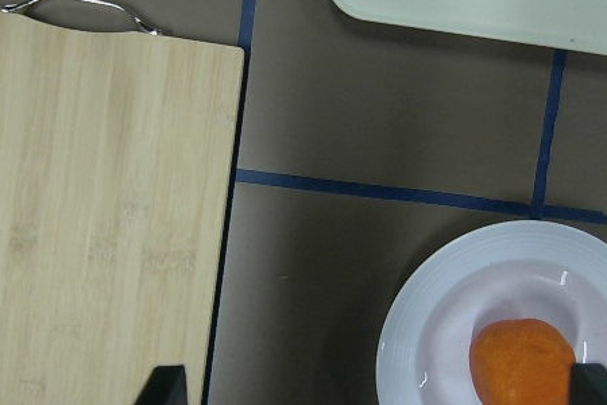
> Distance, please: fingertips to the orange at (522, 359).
30.9 centimetres
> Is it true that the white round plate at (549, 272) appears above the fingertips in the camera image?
yes
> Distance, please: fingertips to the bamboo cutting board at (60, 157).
36.1 centimetres
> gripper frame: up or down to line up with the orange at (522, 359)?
down
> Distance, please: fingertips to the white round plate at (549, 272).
35.3 centimetres
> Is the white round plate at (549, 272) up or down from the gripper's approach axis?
down
